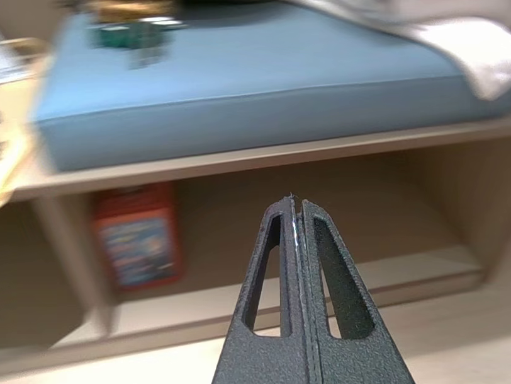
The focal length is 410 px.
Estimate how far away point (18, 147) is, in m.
0.581
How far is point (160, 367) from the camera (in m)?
0.807
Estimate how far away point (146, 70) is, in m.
0.565
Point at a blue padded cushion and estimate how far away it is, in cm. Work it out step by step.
Position in the image: (274, 76)
Edge pixels: (41, 96), (431, 48)
Size in the image = sqrt((431 - 41)^2 + (96 - 48)^2) = 393 px
Actual size: about 55.6 cm
Depth = focal length * actual size / size in the image = 410 * 55.6 / 393 = 58.0 cm
